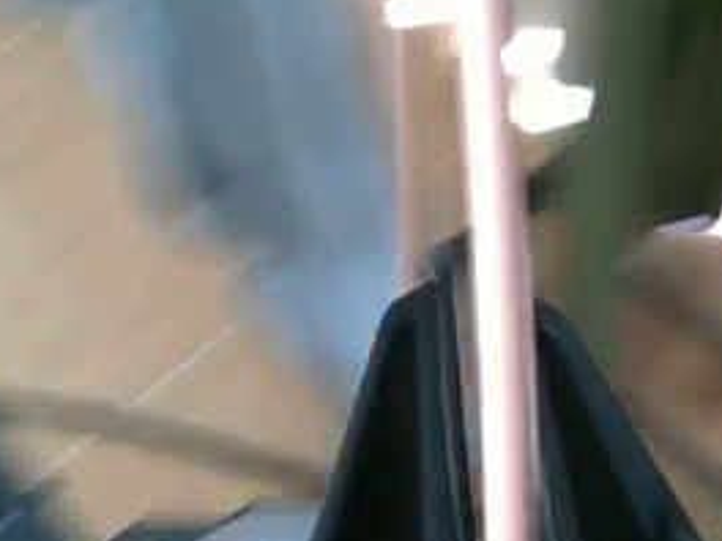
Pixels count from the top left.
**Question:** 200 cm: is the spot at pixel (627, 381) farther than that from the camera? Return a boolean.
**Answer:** False

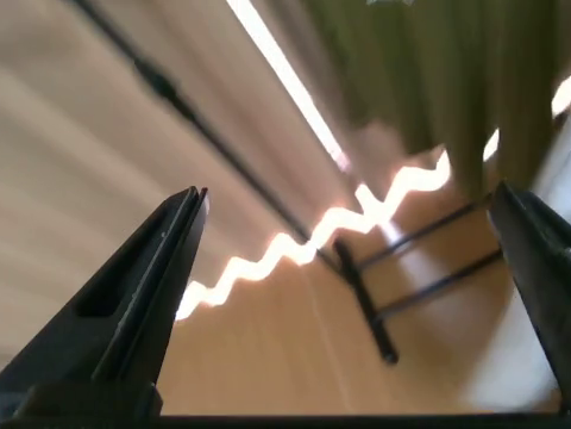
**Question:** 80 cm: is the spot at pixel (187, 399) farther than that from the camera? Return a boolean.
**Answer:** True

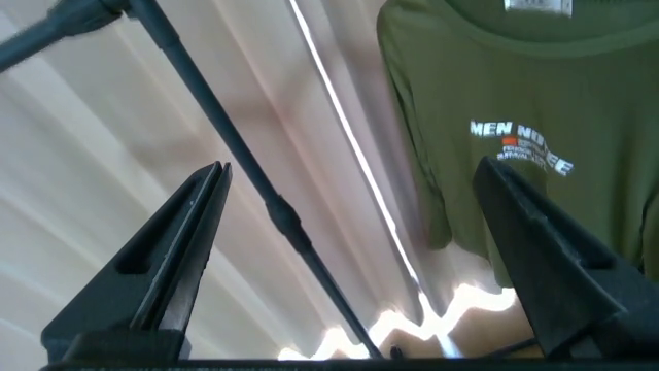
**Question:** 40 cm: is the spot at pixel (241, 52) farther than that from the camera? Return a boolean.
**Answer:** True

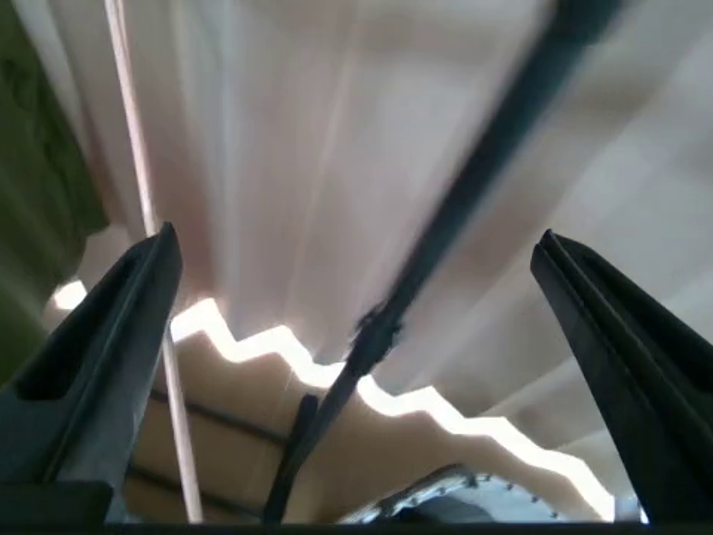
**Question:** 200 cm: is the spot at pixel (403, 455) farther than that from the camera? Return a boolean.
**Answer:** False

